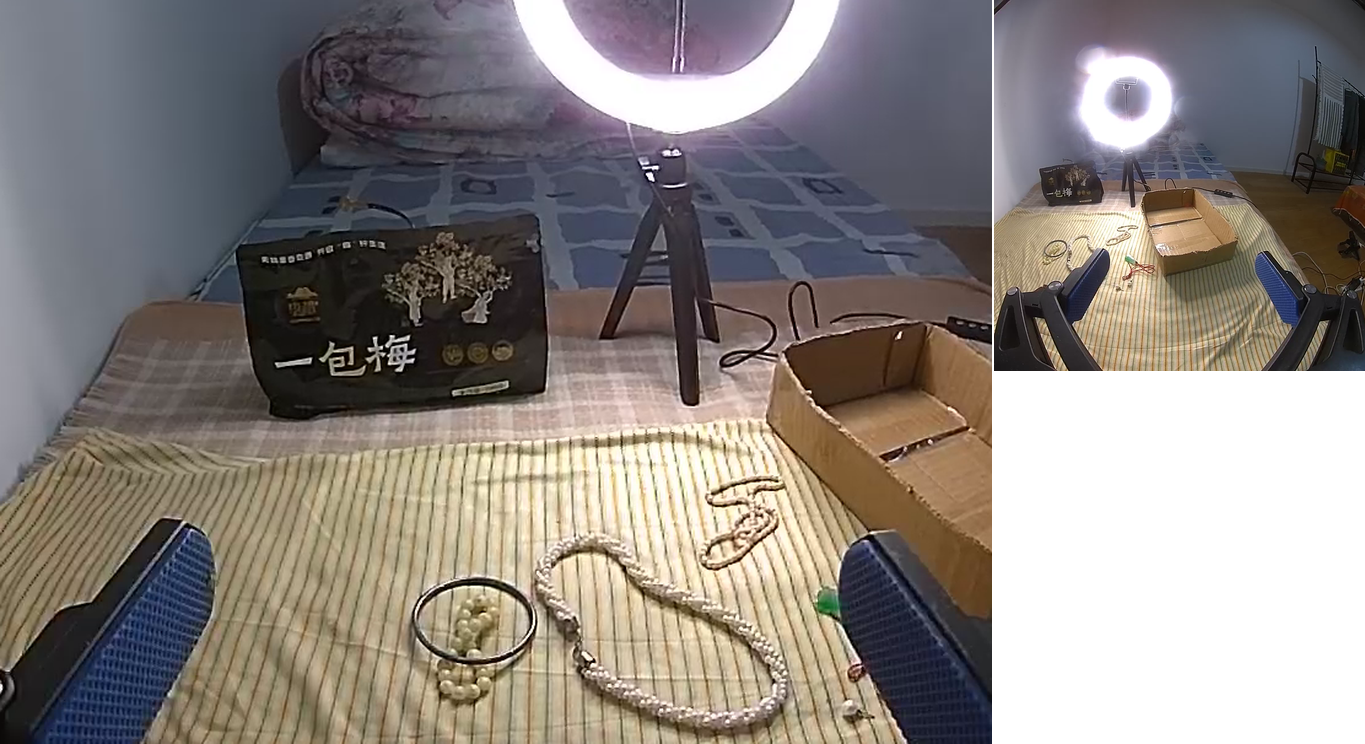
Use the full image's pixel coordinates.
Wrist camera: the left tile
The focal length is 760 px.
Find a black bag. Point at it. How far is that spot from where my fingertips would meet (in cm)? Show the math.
Where the fingertips would meet: pixel (516, 514), depth ≈ 13.1 cm
Black bag: pixel (397, 318), depth ≈ 58.6 cm
Ahead = object depth − fingertip depth = 58.6 − 13.1 = 45.5 cm
Right of the fingertips ≈ -9.4 cm
Down from the fingertips ≈ -3.3 cm
Total distance = √(ahead² + right² + down²) = √(45.5² + (-9.4)² + (-3.3)²) = 46.6 cm
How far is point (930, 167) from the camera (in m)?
1.901
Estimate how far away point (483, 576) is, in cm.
44.1
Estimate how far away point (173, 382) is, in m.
0.643
